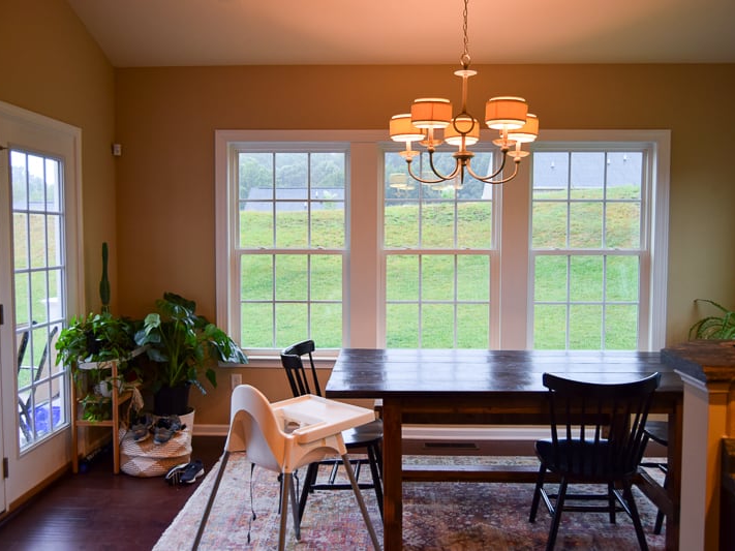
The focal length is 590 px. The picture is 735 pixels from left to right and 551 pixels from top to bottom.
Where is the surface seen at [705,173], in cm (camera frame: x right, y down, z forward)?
(227, -69, 400)

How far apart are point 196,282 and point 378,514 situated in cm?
204

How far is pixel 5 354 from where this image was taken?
9.50ft

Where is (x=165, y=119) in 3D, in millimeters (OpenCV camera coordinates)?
(-1402, -1085, 4031)

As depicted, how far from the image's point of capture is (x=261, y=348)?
4194 mm

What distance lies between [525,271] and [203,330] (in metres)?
2.26

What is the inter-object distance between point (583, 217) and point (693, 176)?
0.74 meters

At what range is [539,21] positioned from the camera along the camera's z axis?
11.8 ft

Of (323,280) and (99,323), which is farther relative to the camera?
(323,280)

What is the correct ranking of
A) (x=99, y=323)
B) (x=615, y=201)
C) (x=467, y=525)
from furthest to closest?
(x=615, y=201)
(x=99, y=323)
(x=467, y=525)

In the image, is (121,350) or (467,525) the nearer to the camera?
(467,525)

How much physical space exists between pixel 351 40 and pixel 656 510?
325cm

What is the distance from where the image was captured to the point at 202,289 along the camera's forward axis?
4.10 m

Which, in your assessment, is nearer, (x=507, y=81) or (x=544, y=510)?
(x=544, y=510)

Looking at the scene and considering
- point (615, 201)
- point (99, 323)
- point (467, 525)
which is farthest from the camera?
point (615, 201)

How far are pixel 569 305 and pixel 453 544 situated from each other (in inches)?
80.4

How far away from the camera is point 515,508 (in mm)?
3098

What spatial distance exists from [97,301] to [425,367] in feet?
7.50

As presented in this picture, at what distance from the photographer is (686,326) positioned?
13.3ft

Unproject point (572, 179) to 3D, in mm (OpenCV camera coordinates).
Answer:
(1421, -668, 4114)

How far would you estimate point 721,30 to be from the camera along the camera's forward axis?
368 centimetres

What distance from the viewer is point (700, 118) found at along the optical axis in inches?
157

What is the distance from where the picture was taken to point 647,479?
244cm
